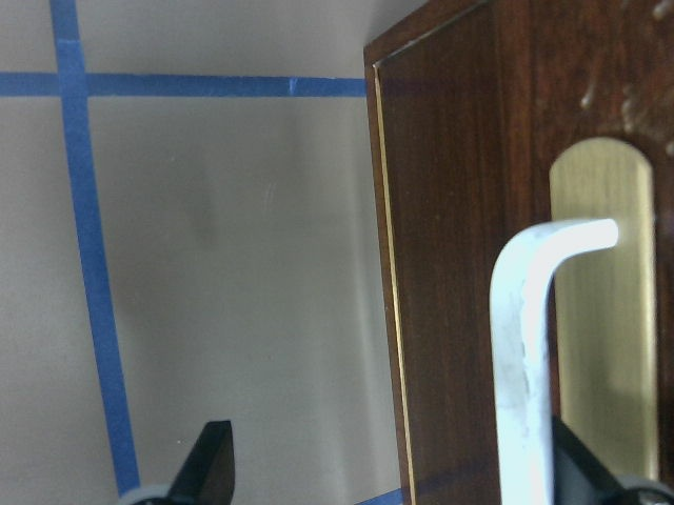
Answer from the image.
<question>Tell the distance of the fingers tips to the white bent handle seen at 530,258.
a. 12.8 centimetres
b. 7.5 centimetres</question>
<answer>b</answer>
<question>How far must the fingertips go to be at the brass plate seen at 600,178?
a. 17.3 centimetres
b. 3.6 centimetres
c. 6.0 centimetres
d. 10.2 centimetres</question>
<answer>d</answer>
